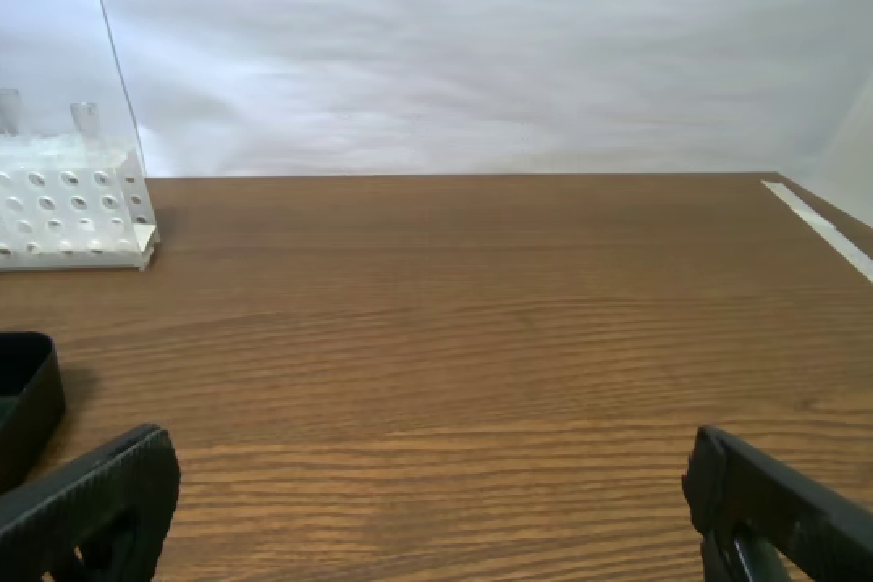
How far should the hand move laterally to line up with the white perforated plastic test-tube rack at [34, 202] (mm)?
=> left: 318
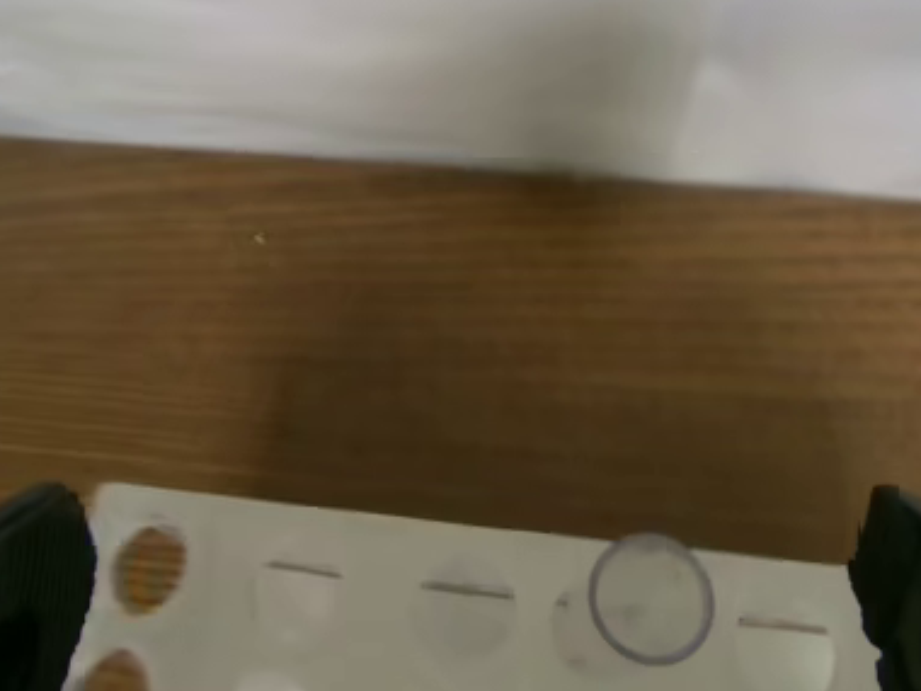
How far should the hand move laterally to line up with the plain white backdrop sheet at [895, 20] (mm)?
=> right: 107
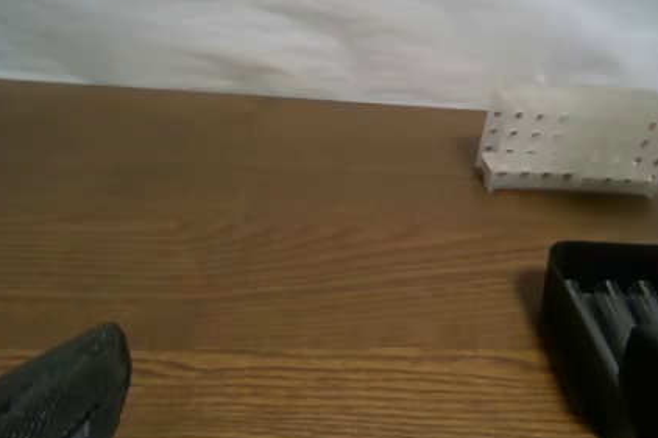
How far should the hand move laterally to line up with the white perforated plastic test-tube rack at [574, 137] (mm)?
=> right: 180
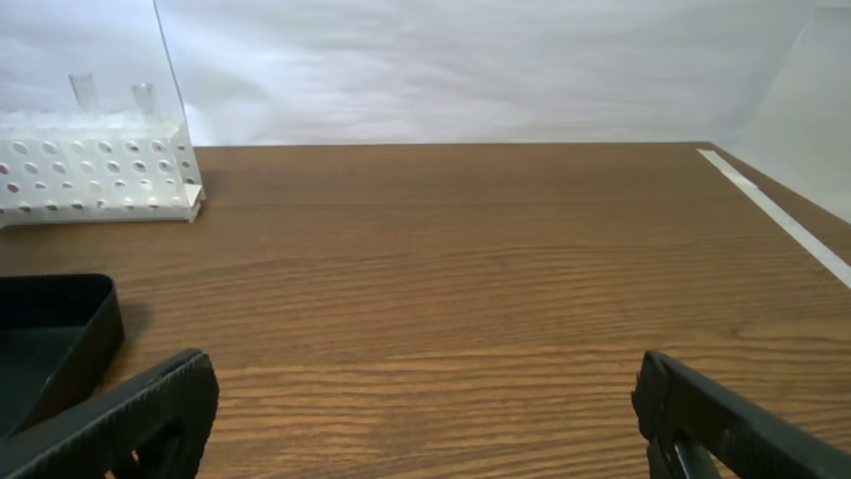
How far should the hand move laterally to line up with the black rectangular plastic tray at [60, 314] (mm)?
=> left: 266
